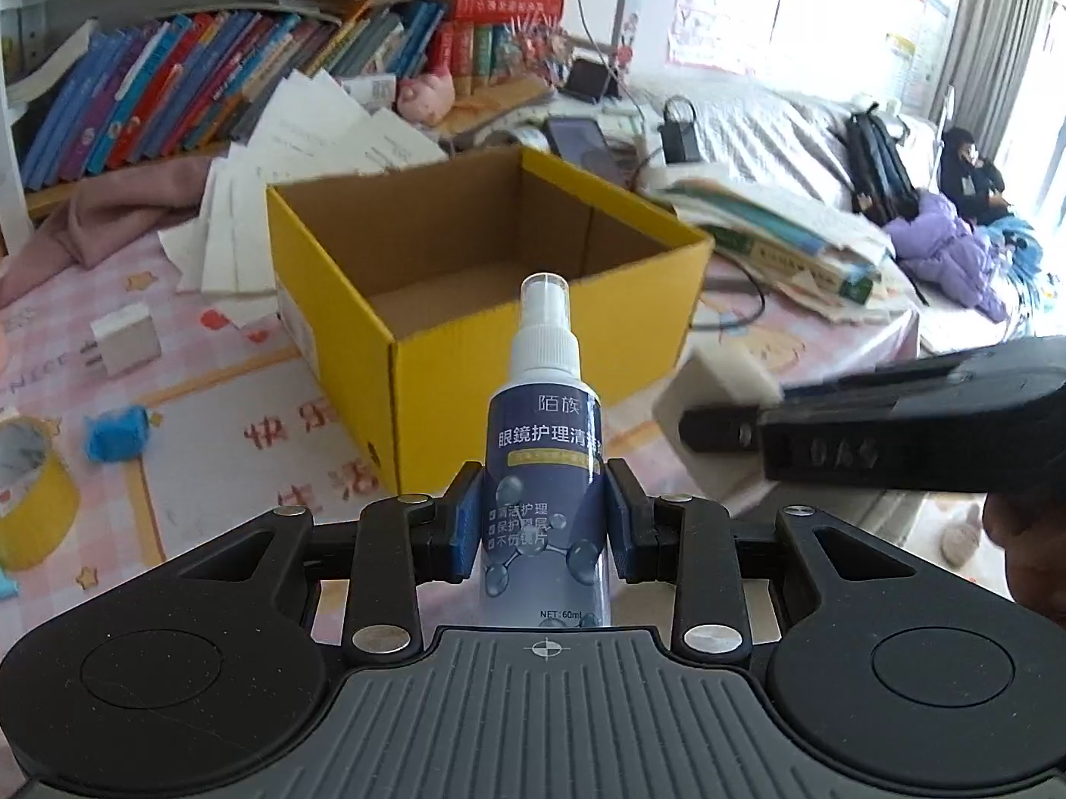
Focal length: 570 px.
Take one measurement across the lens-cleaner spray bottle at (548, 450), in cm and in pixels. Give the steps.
Physical size: about 2.8 cm
Opposite edges: (486, 450), (601, 450)
Apparent size = 601 - 486 = 115 px
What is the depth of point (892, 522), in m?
0.976
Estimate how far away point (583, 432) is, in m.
0.136
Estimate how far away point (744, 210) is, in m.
0.615
